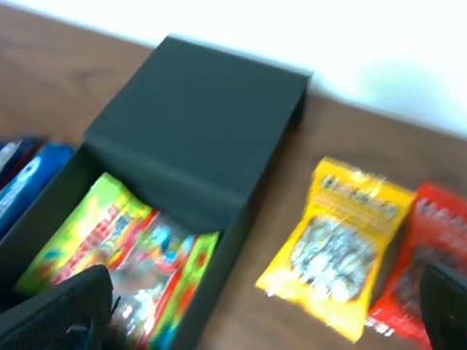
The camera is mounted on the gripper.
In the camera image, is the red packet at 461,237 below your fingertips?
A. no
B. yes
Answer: A.
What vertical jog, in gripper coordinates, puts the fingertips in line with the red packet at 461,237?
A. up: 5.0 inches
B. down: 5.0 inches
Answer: B.
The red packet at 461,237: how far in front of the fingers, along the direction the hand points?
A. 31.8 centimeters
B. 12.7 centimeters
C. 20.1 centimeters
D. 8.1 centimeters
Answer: C.
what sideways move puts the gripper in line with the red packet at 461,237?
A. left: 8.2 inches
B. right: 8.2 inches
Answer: B.
